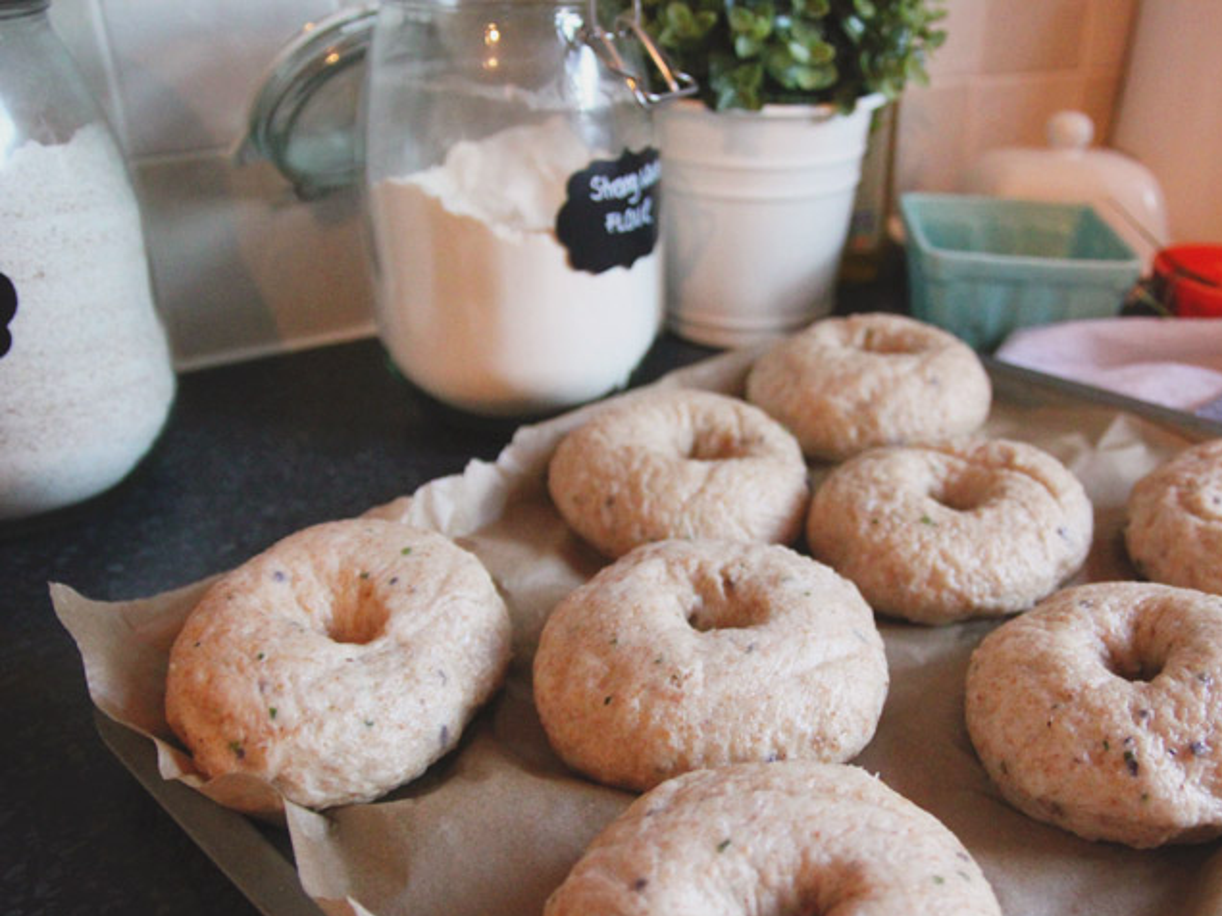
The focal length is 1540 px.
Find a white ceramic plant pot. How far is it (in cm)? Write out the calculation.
Pixel: (755, 216)
Endpoints: (712, 345), (791, 106)
Size in pixels = √((791 - 712)² + (345 - 106)²) = 252 px
Real size ≈ 10.8 cm
Distance = focal length · real size / size in pixels = 1540 · 10.8 / 252 = 66.0 cm
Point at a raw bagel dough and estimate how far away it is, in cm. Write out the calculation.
Pixel: (776, 909)
Endpoints: (545, 909), (999, 913)
Size in pixels = √((999 - 545)² + (913 - 909)²) = 454 px
Real size ≈ 10.5 cm
Distance = focal length · real size / size in pixels = 1540 · 10.5 / 454 = 35.6 cm
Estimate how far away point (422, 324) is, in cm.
56.4
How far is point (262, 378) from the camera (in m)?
0.655
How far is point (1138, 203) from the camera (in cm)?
74.9
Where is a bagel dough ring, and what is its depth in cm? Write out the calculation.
Pixel: (709, 664)
Endpoints: (535, 680), (882, 649)
Size in pixels = √((882 - 535)² + (680 - 649)²) = 348 px
Real size ≈ 9.9 cm
Distance = focal length · real size / size in pixels = 1540 · 9.9 / 348 = 43.8 cm
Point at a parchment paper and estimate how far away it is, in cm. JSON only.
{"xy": [1045, 882], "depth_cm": 41.2}
